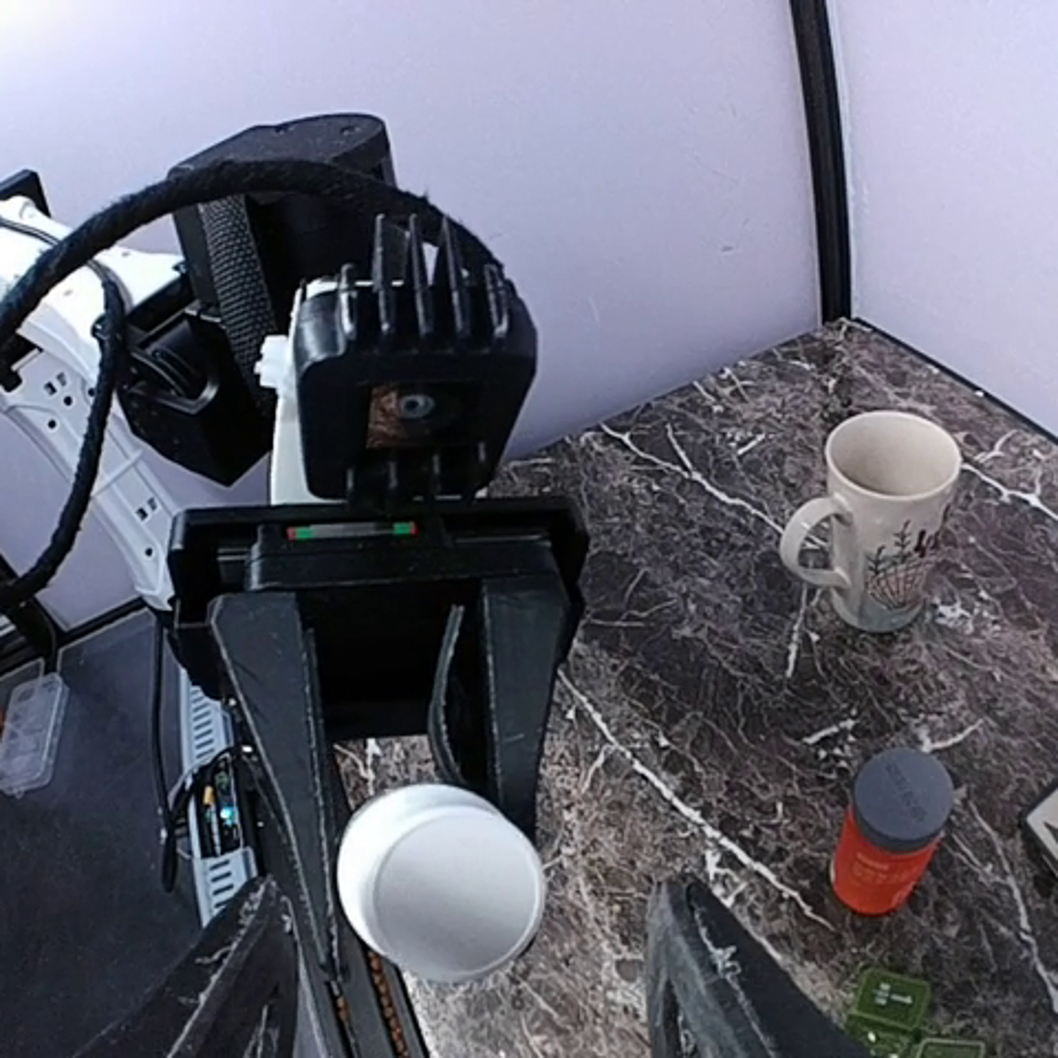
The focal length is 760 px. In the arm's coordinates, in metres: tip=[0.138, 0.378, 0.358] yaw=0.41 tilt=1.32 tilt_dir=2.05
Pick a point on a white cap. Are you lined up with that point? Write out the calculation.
White cap: pixel (439, 884)
Going straight down, the gripper lands at: (493, 942)
Gap right in the picture ≈ -0.007 m
Gap up in the picture ≈ 0.007 m
Picture right, in the arm's axes = (cos(yaw), sin(yaw)) = (cos(0.41), sin(0.41)) = (0.917, 0.399)
Picture up, in the arm's axes = (-sin(yaw), cos(yaw)) = (-0.399, 0.917)
Move = gap right × picture right + gap up × picture up = -0.007 × (0.917, 0.399) + 0.007 × (-0.399, 0.917) = (-0.009, 0.004) m
Target = tip + move = (0.138, 0.378) + (-0.009, 0.004) = (0.129, 0.382) m
Distance to move = √((-0.009)² + 0.004²) = 0.010 m
Lined up (within 0.02 m)? 0.010 < 0.02, so yes
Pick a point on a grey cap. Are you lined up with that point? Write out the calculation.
Grey cap: pixel (891, 829)
Going straight down, the gripper lands at: (493, 942)
Gap right in the picture ≈ 0.138 m
Gap up in the picture ≈ 0.098 m
Picture right, in the arm's axes = (cos(yaw), sin(yaw)) = (cos(0.41), sin(0.41)) = (0.917, 0.399)
Picture up, in the arm's axes = (-sin(yaw), cos(yaw)) = (-0.399, 0.917)
Move = gap right × picture right + gap up × picture up = 0.138 × (0.917, 0.399) + 0.098 × (-0.399, 0.917) = (0.087, 0.145) m
Target = tip + move = (0.138, 0.378) + (0.087, 0.145) = (0.225, 0.523) m
Distance to move = √(0.087² + 0.145²) = 0.169 m
Lined up (within 0.02 m)? 0.169 ≥ 0.02, so no
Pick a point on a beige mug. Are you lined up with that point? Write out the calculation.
Beige mug: pixel (887, 519)
Going straight down, the gripper lands at: (493, 942)
Gap right in the picture ≈ 0.204 m
Gap up in the picture ≈ 0.286 m
Picture right, in the arm's axes = (cos(yaw), sin(yaw)) = (cos(0.41), sin(0.41)) = (0.917, 0.399)
Picture up, in the arm's axes = (-sin(yaw), cos(yaw)) = (-0.399, 0.917)
Move = gap right × picture right + gap up × picture up = 0.204 × (0.917, 0.399) + 0.286 × (-0.399, 0.917) = (0.073, 0.344) m
Target = tip + move = (0.138, 0.378) + (0.073, 0.344) = (0.211, 0.722) m
Distance to move = √(0.073² + 0.344²) = 0.352 m
Lined up (within 0.02 m)? 0.352 ≥ 0.02, so no
